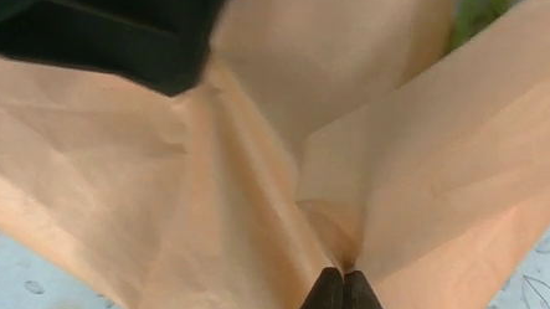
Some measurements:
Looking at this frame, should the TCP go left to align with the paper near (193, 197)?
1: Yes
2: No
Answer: 1
